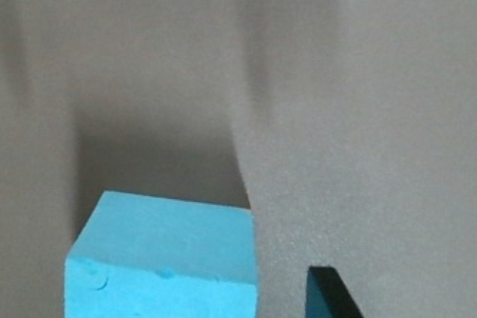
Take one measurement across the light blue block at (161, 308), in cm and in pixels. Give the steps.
Real size ≈ 6.0 cm
Endpoints: (65, 305), (254, 312)
Size in pixels = sqrt((254 - 65)^2 + (312 - 305)^2) = 189 px
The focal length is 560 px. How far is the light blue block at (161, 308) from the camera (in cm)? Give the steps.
Depth = focal length * real size / size in pixels = 560 * 6.0 / 189 = 17.8 cm
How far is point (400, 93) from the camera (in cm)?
21.2
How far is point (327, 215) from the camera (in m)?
0.23
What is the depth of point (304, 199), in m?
0.22
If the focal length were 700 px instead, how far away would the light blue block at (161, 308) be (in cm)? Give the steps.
Depth = focal length * real size / size in pixels = 700 * 6.0 / 189 = 22.2 cm
